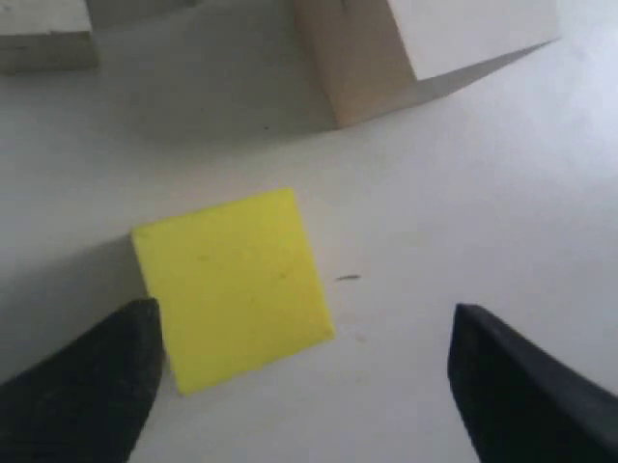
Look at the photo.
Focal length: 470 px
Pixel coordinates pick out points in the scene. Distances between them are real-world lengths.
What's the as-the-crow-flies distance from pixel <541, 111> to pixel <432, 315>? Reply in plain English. Somewhere around 5.7 inches.
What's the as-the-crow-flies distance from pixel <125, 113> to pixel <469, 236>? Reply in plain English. Somewhere around 7.6 inches.
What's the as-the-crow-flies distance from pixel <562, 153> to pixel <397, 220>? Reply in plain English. Somewhere around 4.8 inches.
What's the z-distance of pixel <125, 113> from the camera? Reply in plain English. I'd estimate 8.7 inches.
